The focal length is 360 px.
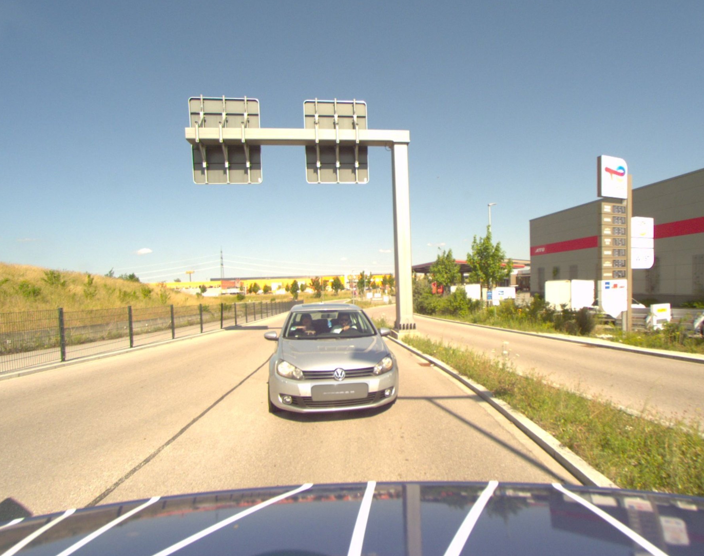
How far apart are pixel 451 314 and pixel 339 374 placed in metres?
20.7

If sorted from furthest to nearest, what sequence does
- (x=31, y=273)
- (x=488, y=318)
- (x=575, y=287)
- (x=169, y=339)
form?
(x=31, y=273), (x=575, y=287), (x=488, y=318), (x=169, y=339)

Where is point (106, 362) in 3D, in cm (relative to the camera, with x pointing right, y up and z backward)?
(-677, -238, -1026)

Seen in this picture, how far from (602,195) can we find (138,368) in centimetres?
1484

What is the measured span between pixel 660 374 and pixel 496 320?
9.94 m

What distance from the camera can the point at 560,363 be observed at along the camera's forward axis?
8.31 meters

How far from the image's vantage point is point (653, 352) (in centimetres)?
958

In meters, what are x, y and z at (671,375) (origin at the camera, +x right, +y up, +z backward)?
(6.48, -1.96, -6.80)

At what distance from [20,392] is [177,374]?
2608 mm

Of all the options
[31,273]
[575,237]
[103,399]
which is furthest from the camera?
[575,237]

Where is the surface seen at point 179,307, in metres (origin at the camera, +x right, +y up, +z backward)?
(-17.22, -3.15, -37.24)

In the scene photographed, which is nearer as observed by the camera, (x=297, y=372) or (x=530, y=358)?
(x=297, y=372)

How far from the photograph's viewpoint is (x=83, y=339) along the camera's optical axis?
15.8m

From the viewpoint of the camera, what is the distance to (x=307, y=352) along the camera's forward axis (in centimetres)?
509

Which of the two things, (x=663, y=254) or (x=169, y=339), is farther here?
(x=663, y=254)

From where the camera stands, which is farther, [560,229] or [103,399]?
[560,229]

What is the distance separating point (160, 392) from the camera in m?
6.77

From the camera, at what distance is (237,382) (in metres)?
7.31

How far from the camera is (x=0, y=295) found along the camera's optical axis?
20.1 metres

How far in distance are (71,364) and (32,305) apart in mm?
16464

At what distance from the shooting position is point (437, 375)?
7.51m

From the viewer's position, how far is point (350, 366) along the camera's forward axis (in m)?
4.52

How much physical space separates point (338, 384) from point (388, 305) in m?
45.7
